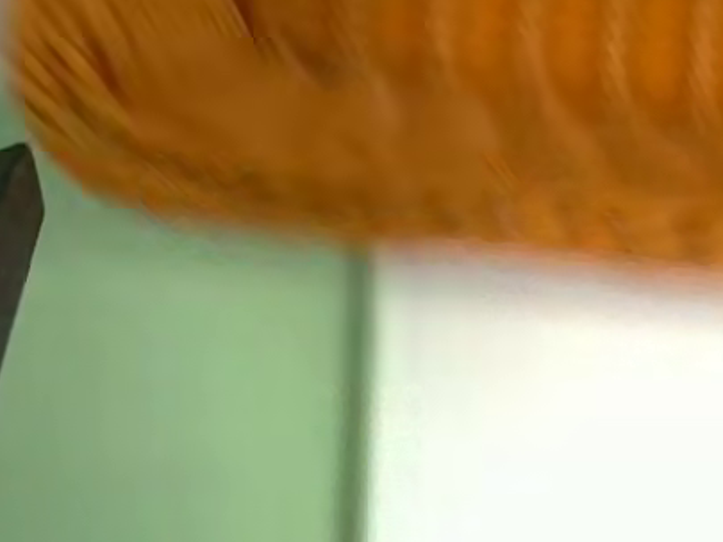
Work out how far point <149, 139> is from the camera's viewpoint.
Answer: 21.0 cm
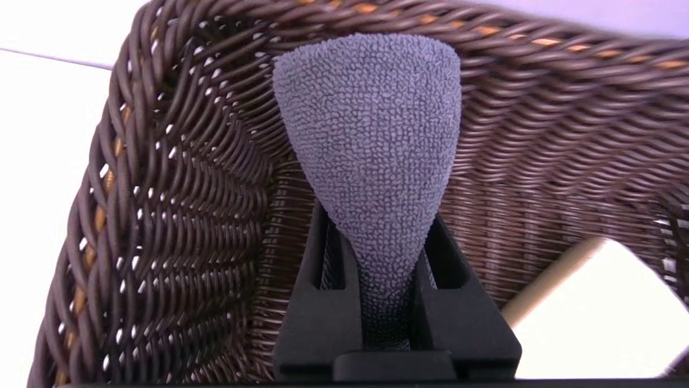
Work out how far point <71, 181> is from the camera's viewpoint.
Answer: 21.4 cm
